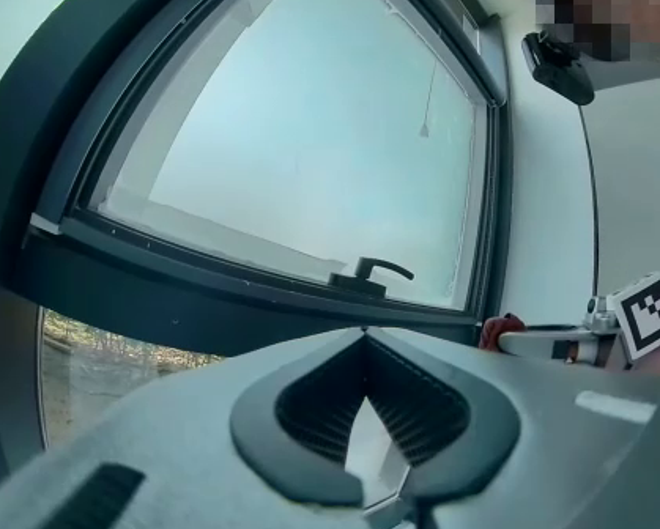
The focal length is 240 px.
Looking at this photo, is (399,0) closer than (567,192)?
Yes

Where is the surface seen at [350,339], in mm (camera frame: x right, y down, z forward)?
(9, 33, 105)

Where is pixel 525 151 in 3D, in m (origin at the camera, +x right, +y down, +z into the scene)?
(0.648, -0.349, 0.575)

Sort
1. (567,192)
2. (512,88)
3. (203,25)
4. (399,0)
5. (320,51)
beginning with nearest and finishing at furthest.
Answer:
(203,25) → (320,51) → (399,0) → (567,192) → (512,88)

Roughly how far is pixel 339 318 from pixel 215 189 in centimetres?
24.9

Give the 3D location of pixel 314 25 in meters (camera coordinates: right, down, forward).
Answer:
(-0.044, -0.447, 0.315)

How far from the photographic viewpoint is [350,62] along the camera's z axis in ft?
1.22

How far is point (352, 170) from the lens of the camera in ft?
1.34

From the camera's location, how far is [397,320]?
40.4 cm

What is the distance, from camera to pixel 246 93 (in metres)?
0.29

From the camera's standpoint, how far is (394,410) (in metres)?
0.10

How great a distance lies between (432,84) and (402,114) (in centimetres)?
21.0

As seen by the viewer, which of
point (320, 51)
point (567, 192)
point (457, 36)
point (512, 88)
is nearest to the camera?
point (320, 51)

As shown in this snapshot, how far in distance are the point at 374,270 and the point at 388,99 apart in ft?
1.24

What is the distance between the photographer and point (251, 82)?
290mm

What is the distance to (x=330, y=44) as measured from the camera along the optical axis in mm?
341

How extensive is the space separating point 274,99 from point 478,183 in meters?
0.64

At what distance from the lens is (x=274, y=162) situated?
33.5 centimetres

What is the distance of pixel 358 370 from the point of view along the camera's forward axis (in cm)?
10.9

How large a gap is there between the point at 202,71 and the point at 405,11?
0.58 metres

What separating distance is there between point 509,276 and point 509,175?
12.67 inches

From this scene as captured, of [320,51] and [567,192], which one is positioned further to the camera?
[567,192]

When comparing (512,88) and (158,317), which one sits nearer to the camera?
(158,317)
